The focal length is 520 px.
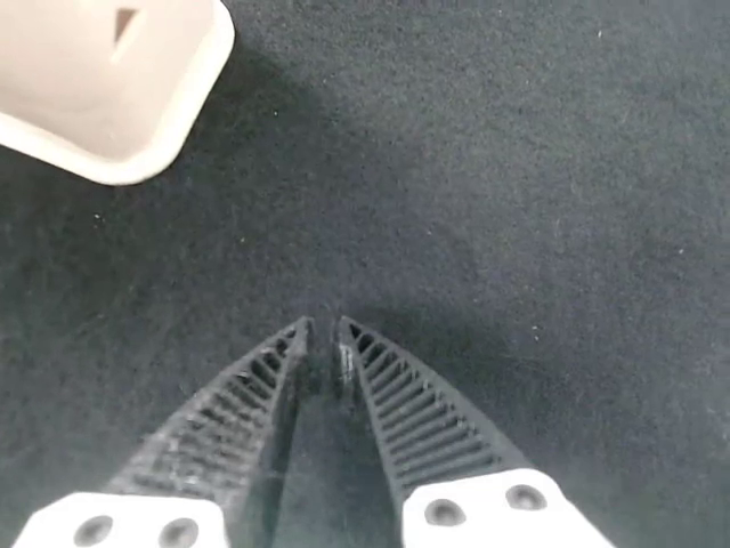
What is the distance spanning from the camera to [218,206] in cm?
14.4

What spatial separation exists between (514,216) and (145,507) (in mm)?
119

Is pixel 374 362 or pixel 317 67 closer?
pixel 374 362

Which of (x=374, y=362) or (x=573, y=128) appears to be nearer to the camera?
(x=374, y=362)

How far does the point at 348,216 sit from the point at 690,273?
10.1 cm

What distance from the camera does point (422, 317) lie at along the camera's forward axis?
0.463 feet

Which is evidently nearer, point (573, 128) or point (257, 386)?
point (257, 386)

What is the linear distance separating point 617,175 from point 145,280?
0.457 feet

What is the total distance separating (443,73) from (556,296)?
7.5 cm

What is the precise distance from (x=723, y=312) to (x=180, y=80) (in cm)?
16.4

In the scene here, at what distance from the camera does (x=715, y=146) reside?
163mm

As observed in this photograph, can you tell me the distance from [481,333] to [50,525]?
10.5 cm

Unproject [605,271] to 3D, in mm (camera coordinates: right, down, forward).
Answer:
(71, 1, 149)

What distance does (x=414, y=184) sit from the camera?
15.0 centimetres

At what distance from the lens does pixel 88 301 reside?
135mm

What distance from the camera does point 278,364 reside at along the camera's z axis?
0.109 m

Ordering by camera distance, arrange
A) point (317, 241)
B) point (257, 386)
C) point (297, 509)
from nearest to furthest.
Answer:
point (257, 386) → point (297, 509) → point (317, 241)

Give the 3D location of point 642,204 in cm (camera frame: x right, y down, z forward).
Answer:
(8.5, -1.8, 15.5)

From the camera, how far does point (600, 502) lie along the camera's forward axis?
5.23 inches

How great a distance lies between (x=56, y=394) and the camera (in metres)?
0.129

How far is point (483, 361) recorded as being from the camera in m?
0.140

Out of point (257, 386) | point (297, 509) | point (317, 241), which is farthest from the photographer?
point (317, 241)

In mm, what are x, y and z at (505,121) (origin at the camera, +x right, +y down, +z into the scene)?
(45, -44, 158)
